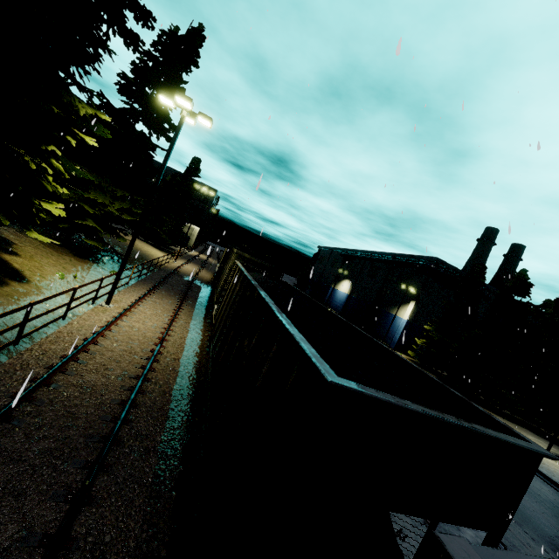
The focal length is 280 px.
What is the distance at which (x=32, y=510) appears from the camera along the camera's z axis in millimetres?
4363

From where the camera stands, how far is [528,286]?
31.9 metres

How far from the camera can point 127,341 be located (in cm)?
1074

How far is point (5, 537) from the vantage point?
3.93 meters

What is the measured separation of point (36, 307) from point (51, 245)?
8.07 metres

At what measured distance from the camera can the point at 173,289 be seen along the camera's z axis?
21422 millimetres

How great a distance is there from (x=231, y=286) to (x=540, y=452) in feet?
32.8

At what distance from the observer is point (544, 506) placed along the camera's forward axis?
1299 centimetres

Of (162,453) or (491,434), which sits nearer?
(491,434)

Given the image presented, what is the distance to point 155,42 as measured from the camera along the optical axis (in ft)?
56.2

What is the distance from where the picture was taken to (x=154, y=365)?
32.3 feet

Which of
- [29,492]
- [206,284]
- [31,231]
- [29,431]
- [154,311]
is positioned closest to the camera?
[29,492]

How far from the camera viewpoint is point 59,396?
674cm

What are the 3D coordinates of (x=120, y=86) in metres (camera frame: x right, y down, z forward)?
(-9.54, -11.60, 16.83)

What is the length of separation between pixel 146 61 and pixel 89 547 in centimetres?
2201

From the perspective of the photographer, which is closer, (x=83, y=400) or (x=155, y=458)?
(x=155, y=458)

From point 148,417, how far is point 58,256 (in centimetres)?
1266

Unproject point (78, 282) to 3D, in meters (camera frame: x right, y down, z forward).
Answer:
(-10.15, 0.15, 14.09)

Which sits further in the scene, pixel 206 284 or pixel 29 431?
pixel 206 284

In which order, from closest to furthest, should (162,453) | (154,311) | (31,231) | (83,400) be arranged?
(162,453), (83,400), (31,231), (154,311)

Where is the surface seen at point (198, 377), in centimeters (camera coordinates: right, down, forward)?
(-299, 364, 1036)

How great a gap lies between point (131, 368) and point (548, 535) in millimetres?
16570

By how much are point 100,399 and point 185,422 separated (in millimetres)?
2254
